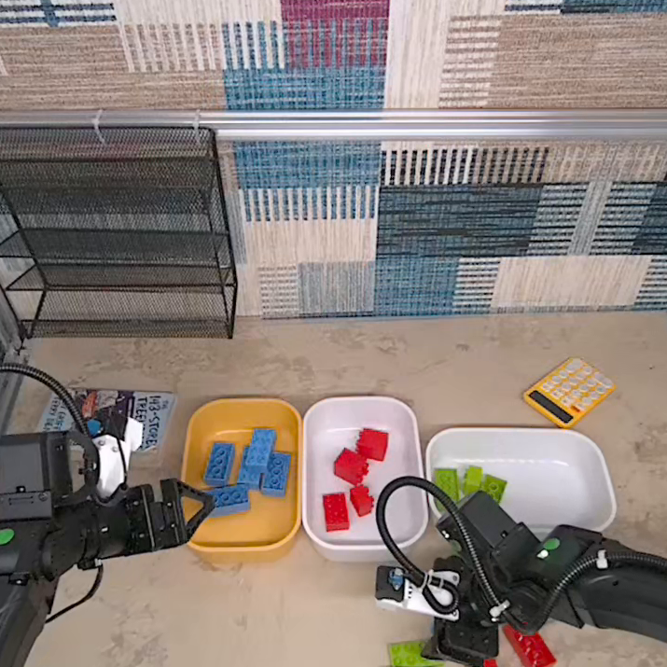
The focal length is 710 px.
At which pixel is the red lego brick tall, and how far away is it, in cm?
(372, 444), 103.9 cm
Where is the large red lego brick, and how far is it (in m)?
(353, 467), 1.017 m
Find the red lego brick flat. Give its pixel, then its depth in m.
(340, 508), 0.975 m
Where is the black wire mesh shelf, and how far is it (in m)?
(90, 232), 1.120 m
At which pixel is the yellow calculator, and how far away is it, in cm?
(570, 389), 112.6 cm
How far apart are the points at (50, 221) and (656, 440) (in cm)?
99.7
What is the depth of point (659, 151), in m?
1.051
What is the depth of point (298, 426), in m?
1.015
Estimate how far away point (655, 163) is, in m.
1.066
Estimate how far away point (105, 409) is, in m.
1.084
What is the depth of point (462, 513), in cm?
68.4
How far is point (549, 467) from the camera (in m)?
1.022
